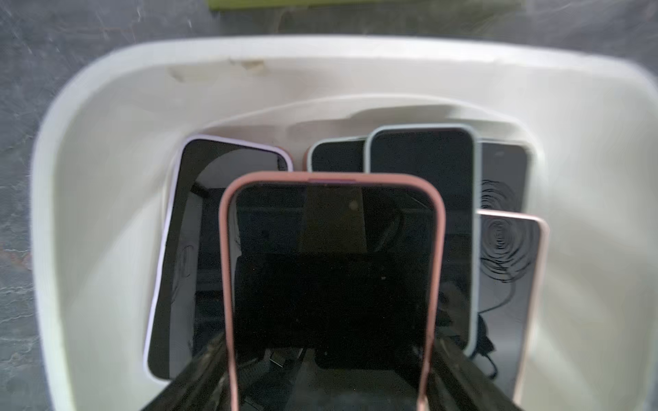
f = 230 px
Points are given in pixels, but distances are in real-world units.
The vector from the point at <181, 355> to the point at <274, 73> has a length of 16.9 centimeters.
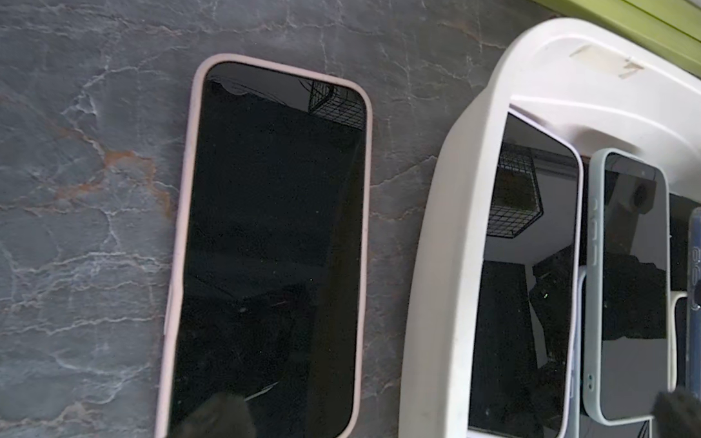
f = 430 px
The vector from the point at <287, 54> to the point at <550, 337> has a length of 18.2 centimeters.
